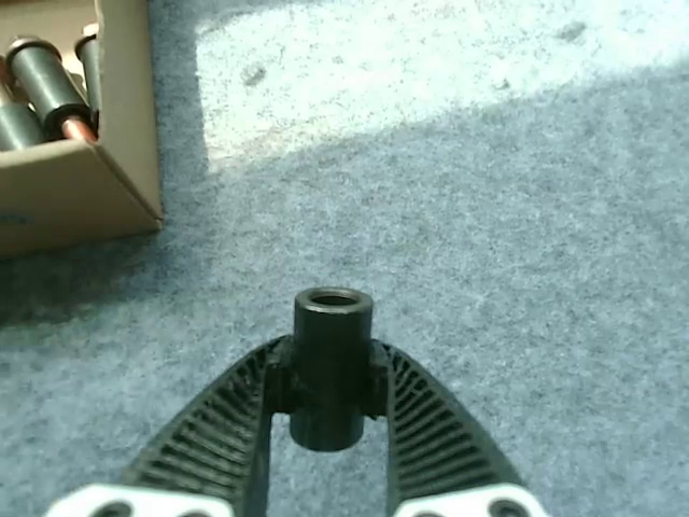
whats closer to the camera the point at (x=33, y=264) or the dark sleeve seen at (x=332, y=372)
Looking at the point at (x=33, y=264) and the dark sleeve seen at (x=332, y=372), what sits nearer the lens is the dark sleeve seen at (x=332, y=372).
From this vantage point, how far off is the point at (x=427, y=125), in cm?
The estimated depth of the point at (x=427, y=125) from the camera is 19.8 cm.
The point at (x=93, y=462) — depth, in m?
Along the camera's viewing axis, the point at (x=93, y=462) is 0.152 m out.
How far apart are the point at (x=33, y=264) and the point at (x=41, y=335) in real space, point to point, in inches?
The distance separating the point at (x=33, y=264) and the point at (x=41, y=335) is roughly 1.1 in.
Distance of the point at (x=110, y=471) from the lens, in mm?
The point at (x=110, y=471) lies at roughly 151 mm from the camera.
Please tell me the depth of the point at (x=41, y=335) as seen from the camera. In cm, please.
The point at (x=41, y=335) is at a depth of 16.8 cm.
